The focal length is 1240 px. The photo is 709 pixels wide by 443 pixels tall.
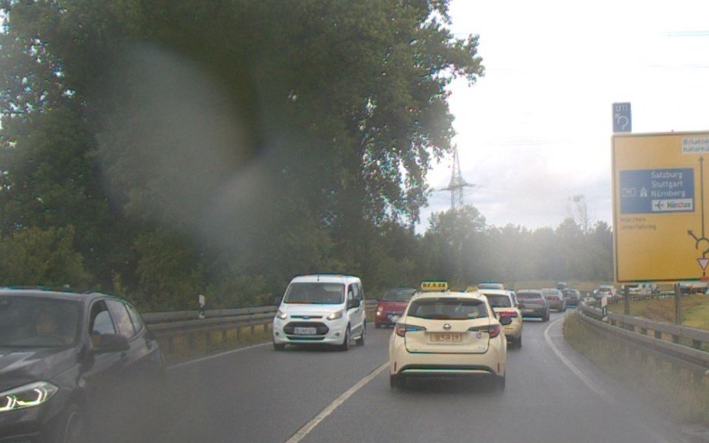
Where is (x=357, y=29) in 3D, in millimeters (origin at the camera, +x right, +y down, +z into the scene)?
(192, -10047, 68986)

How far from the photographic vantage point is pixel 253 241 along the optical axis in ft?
237

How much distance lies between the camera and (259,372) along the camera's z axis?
21659 millimetres

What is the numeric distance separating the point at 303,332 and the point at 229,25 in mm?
46335

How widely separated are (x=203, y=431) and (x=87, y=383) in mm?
3537

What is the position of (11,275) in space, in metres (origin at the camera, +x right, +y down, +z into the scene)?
(-7.67, 1.18, 28.66)

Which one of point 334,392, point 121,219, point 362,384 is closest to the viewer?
point 334,392

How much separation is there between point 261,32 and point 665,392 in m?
62.1

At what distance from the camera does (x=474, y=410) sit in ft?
50.0

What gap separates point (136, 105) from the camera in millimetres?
76714

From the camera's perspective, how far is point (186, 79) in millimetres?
76730

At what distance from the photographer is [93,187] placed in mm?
77265

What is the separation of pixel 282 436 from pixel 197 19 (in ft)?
187

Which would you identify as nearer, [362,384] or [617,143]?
[362,384]

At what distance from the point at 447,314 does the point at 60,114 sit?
216 feet

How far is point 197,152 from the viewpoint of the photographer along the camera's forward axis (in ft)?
227

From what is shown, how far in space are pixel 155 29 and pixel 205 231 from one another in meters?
10.9

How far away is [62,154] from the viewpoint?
2983 inches

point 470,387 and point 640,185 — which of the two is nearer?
point 470,387

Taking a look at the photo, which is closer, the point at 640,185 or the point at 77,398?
the point at 77,398

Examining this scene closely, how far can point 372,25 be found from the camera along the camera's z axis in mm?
67351

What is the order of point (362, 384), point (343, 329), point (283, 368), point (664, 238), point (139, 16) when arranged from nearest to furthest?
1. point (362, 384)
2. point (283, 368)
3. point (343, 329)
4. point (664, 238)
5. point (139, 16)

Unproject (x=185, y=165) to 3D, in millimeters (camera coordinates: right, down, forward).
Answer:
(-9255, -2941, 69833)
